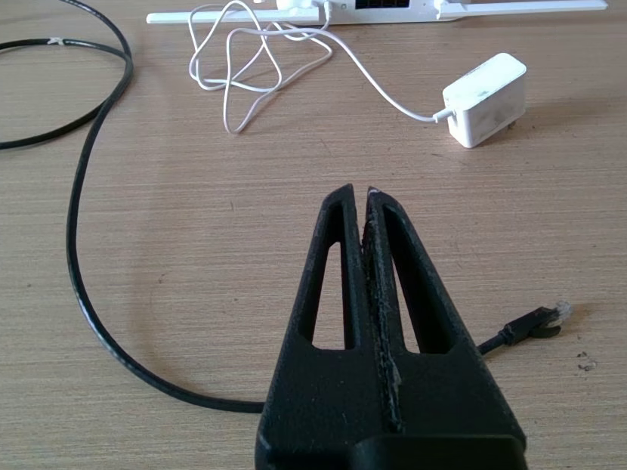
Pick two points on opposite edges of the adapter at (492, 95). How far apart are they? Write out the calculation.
Actual span ≈ 7.2 cm
Endpoints: (447, 125), (526, 74)
Apparent span = √((526 - 447)² + (125 - 74)²) = 94 px
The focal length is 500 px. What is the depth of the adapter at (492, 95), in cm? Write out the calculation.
Distance from the camera = focal length · actual span / apparent span = 500 · 7.2 / 94 = 38.3 cm
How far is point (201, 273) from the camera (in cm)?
32.1
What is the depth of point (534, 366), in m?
0.274
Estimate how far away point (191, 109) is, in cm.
43.6
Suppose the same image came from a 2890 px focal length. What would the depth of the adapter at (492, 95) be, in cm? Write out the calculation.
Distance from the camera = focal length · actual span / apparent span = 2890 · 7.2 / 94 = 221.4 cm
